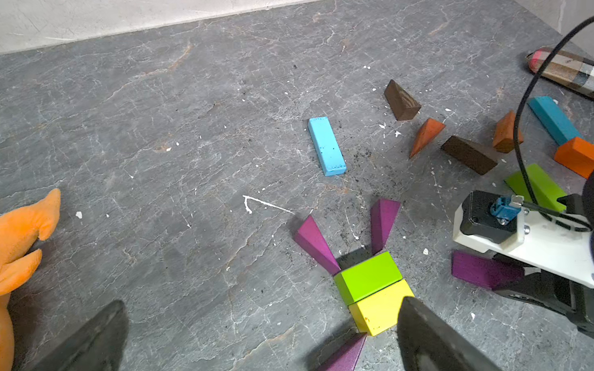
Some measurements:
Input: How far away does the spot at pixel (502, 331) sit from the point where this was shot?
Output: about 33.2 cm
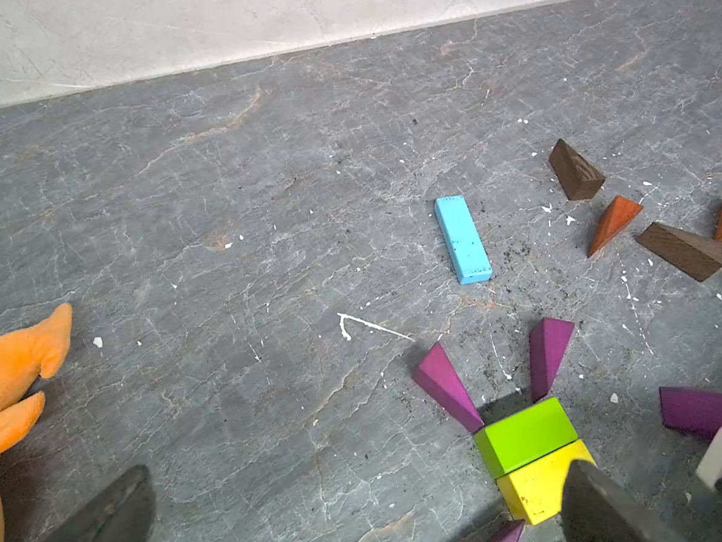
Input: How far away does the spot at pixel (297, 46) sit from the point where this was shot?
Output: about 55.1 cm
